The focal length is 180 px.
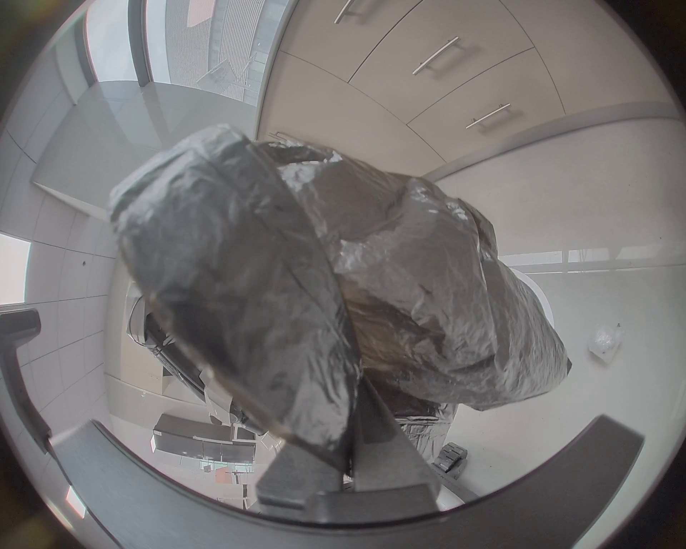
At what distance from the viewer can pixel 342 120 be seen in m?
0.503

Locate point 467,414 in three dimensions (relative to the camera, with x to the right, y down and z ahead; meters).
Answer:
(0.339, 0.383, 0.372)

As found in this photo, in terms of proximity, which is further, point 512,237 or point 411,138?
point 411,138

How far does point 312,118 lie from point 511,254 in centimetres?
76.3

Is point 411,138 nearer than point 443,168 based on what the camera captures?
Yes

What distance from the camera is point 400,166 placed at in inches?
26.01

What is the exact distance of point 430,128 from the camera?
1.475ft

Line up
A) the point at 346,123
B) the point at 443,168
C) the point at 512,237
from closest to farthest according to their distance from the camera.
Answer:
the point at 512,237, the point at 346,123, the point at 443,168

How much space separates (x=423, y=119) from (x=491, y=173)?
0.319 meters

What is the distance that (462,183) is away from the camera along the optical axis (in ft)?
2.017

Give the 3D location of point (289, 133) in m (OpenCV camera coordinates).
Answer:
(-0.215, -0.554, 0.595)

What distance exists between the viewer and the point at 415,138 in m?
0.505

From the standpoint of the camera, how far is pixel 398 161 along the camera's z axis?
2.092 feet

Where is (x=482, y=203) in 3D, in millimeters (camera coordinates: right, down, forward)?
(478, -252, 524)

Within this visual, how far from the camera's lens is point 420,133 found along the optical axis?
1.583ft

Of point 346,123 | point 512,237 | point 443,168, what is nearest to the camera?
point 512,237

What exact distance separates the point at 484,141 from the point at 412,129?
0.239m

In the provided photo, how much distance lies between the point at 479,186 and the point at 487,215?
0.448 feet

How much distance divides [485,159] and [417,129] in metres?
0.318

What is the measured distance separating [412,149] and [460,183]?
24.9 centimetres

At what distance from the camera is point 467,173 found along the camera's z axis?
601 millimetres

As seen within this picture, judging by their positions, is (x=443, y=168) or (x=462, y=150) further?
(x=443, y=168)

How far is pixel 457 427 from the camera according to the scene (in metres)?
0.380
